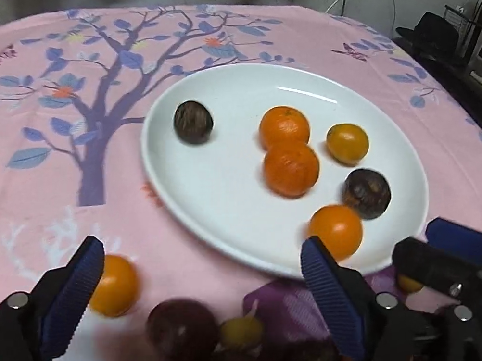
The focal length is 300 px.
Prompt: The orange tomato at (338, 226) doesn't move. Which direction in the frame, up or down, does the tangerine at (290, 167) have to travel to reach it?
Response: down

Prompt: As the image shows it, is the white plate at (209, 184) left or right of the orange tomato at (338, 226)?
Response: left

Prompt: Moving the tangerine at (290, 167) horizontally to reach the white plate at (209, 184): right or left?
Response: left

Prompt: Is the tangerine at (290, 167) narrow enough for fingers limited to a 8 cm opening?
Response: yes

